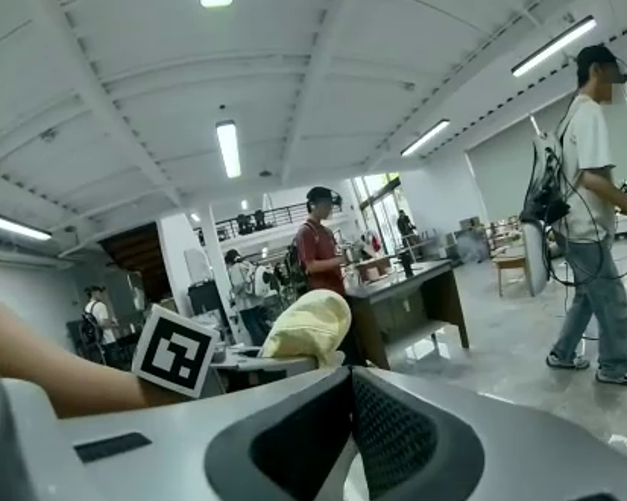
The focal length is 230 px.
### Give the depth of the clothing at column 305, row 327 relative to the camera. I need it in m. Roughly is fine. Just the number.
0.26

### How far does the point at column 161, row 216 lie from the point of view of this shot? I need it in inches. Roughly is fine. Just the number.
148

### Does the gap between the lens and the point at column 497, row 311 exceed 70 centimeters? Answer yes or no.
yes

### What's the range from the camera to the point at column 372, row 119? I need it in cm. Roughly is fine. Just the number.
304

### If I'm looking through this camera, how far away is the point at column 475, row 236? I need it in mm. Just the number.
3835

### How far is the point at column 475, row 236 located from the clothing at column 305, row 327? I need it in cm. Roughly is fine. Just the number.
481

